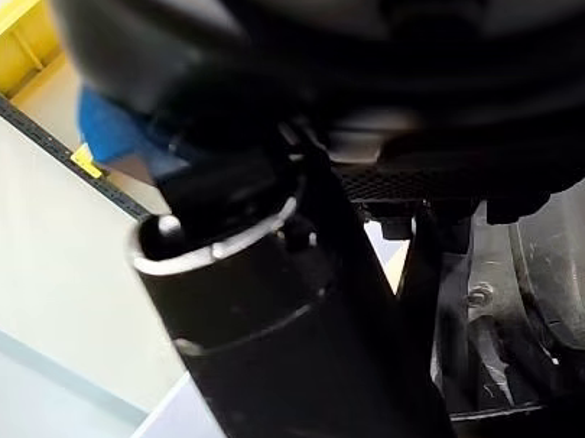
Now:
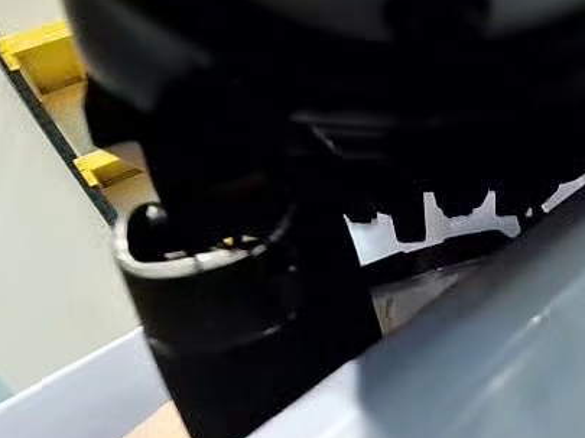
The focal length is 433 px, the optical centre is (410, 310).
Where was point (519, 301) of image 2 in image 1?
moved
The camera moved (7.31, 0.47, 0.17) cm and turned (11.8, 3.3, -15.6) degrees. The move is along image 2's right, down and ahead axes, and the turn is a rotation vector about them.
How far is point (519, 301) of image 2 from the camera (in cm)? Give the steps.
In image 1: it moved, so can't triangulate
Depth ≈ 6.5 cm
